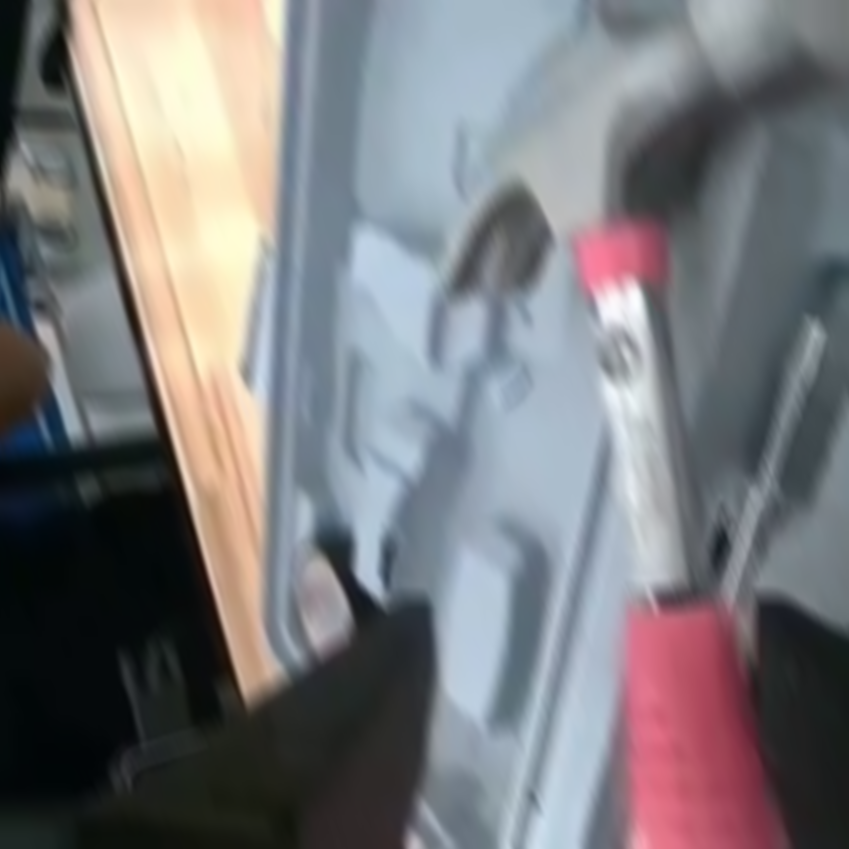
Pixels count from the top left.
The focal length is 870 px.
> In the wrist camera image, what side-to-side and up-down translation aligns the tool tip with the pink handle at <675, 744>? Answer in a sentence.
Go 9 millimetres to the right and 9 millimetres down.
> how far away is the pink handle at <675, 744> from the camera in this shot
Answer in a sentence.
I'd say 102 millimetres.
